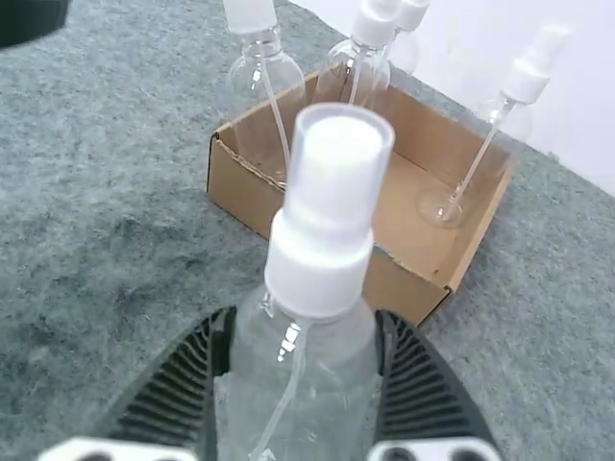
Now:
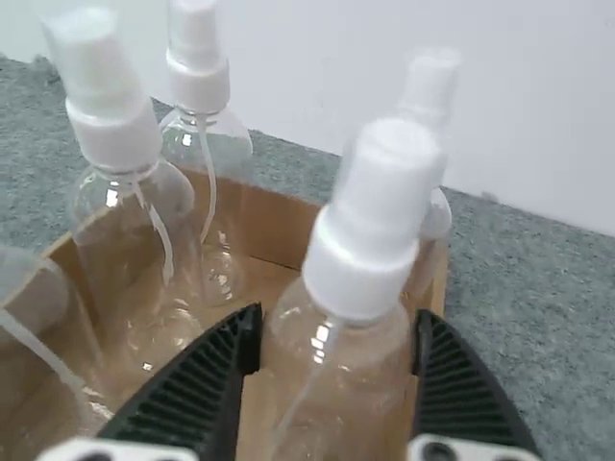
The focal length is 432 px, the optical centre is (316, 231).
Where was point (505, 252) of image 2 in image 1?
[552, 194]
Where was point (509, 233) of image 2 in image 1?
[560, 184]
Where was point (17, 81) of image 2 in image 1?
out of view
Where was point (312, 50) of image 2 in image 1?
out of view
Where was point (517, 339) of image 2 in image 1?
[542, 246]
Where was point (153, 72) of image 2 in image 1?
out of view
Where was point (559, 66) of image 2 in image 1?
out of view
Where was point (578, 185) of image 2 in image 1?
out of view
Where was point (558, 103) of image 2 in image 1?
out of view
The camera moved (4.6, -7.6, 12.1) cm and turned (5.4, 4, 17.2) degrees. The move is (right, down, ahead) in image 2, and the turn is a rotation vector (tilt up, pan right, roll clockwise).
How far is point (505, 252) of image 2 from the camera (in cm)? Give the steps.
Same point in image 1: (552, 194)
Lens distortion: small
With the camera's turn undone = (552, 194) rotated by (-5.4, -4, -17.2) degrees = (498, 174)
Parallax in y = 174 - 252 = -78 px
Pixels from centre = 174 - 231 = -57 px
Depth = (focal length × move down - pixels from centre × move ahead) / parallax = (432 × (-7.6) - (-57) × 12.1) / (-78) = (-3283.2 - (-689.7)) / (-78) = -2593.5 / (-78) = 33.2 cm
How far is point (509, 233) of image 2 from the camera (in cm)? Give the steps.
Same point in image 1: (560, 184)
Lens distortion: small
With the camera's turn undone = (560, 184) rotated by (-5.4, -4, -17.2) degrees = (502, 163)
Parallax in y = 163 - 233 = -70 px
Pixels from centre = 163 - 231 = -68 px
Depth = (focal length × move down - pixels from centre × move ahead) / parallax = (432 × (-7.6) - (-68) × 12.1) / (-70) = (-3283.2 - (-822.8)) / (-70) = -2460.4 / (-70) = 35.1 cm
